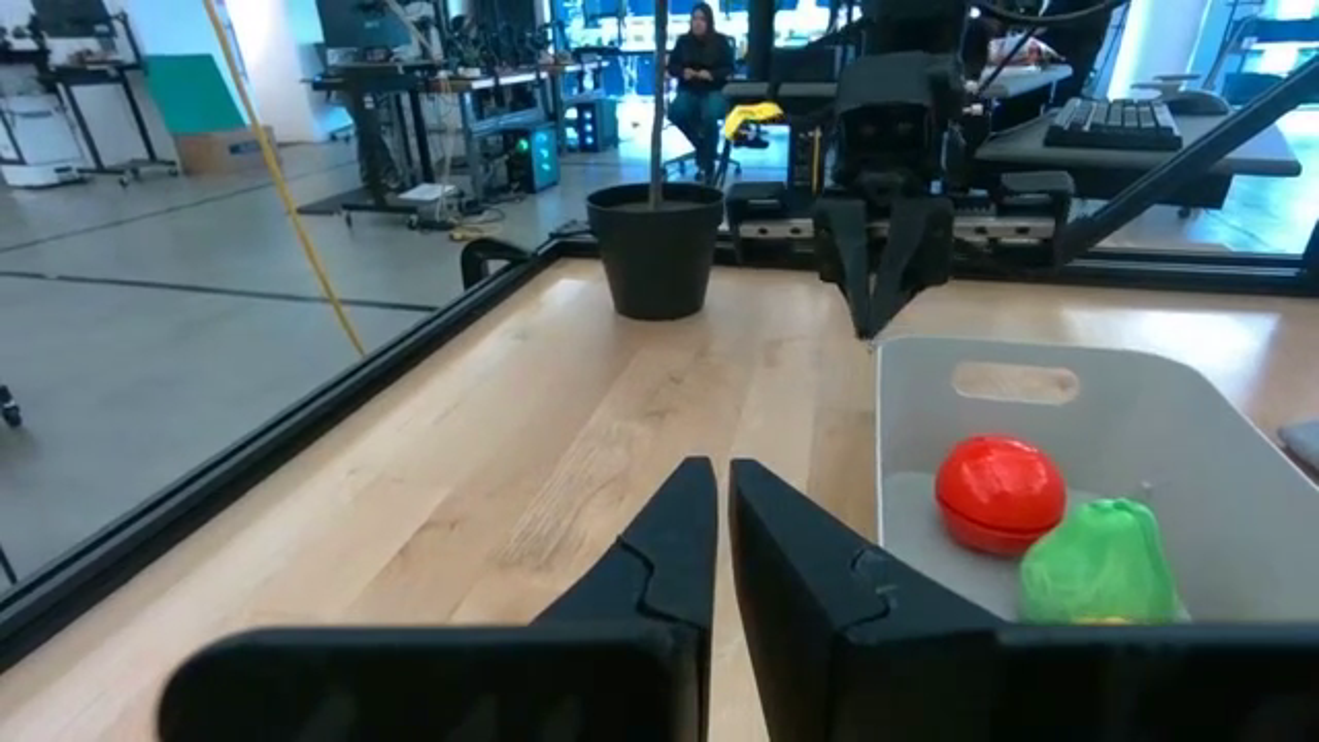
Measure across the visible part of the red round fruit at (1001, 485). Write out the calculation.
True size ≈ 5.4 cm
Edge pixels: (985, 551), (1013, 439)
Size in pixels = √((1013 − 985)² + (551 − 439)²) = 115 px
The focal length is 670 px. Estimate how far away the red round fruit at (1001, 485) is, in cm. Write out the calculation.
Distance = focal length × true size ÷ size in pixels = 670 × 5.4 ÷ 115 = 31.5 cm
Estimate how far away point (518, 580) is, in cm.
30.2
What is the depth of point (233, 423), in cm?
209.0
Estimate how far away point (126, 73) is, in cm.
493.2
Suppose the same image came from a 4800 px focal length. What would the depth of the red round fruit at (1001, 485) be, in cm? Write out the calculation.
Distance = focal length × true size ÷ size in pixels = 4800 × 5.4 ÷ 115 = 225.4 cm
